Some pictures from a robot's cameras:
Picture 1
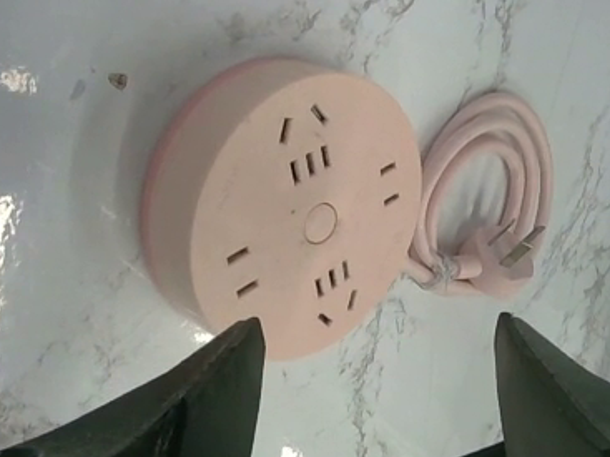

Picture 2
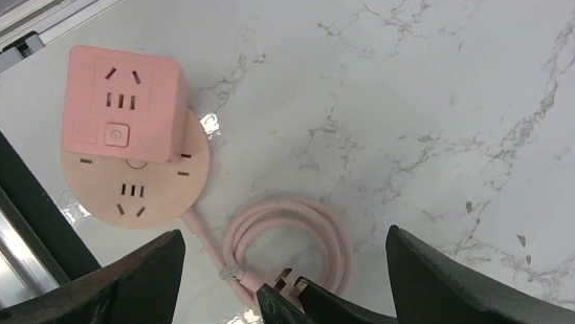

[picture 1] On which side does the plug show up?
right
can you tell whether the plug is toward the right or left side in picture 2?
left
